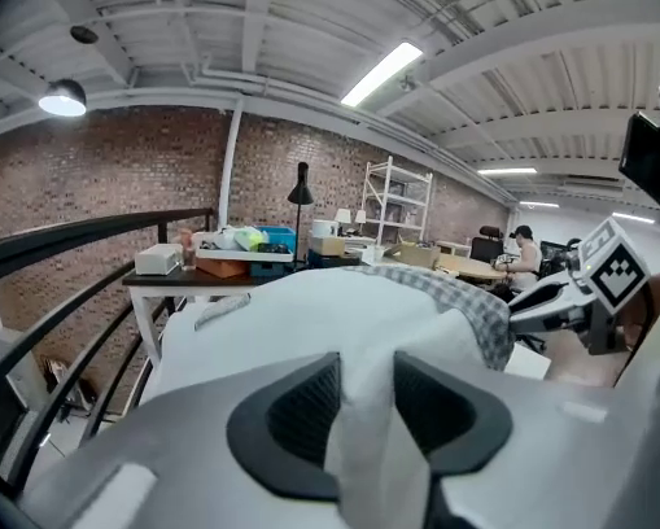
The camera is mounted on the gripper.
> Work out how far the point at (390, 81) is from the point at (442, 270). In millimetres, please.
2574 mm or so.
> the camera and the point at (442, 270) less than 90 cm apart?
No
